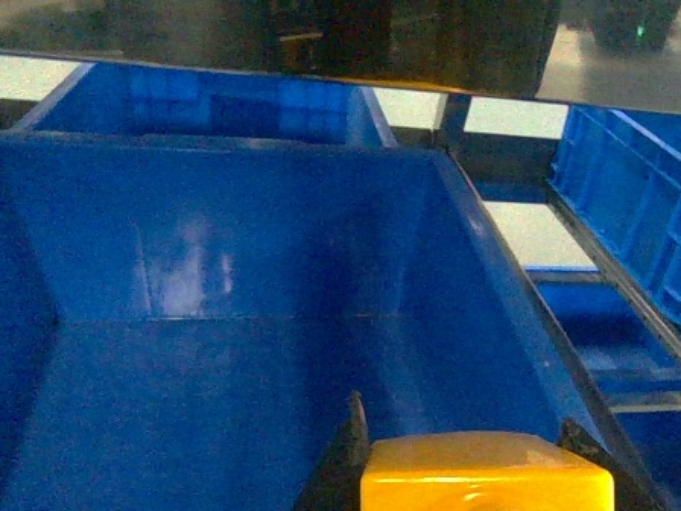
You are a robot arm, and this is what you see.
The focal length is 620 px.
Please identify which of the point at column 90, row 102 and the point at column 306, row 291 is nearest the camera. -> point at column 306, row 291
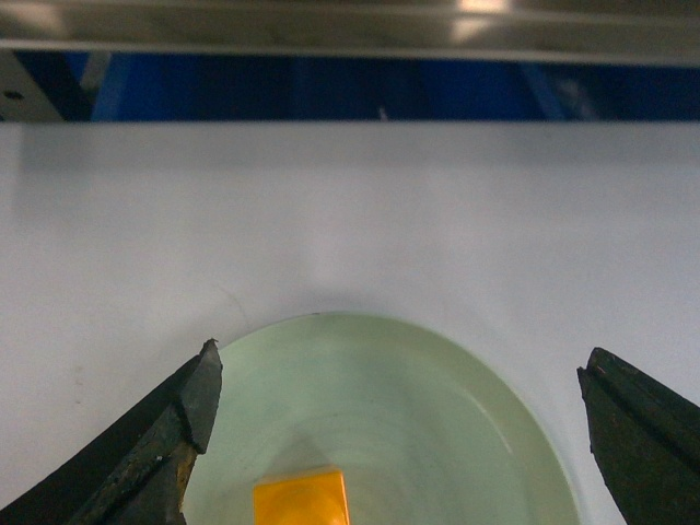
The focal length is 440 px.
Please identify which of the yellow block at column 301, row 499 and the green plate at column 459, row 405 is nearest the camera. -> yellow block
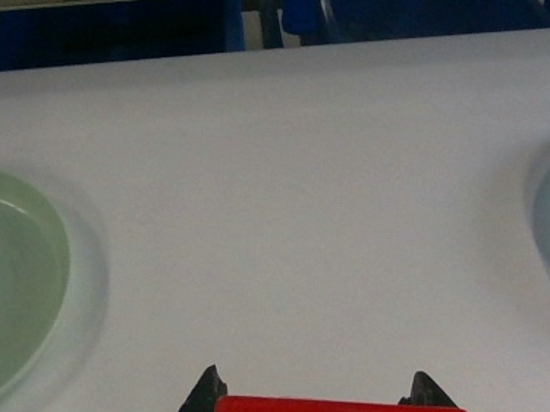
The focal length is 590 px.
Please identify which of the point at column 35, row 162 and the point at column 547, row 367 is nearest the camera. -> point at column 547, row 367
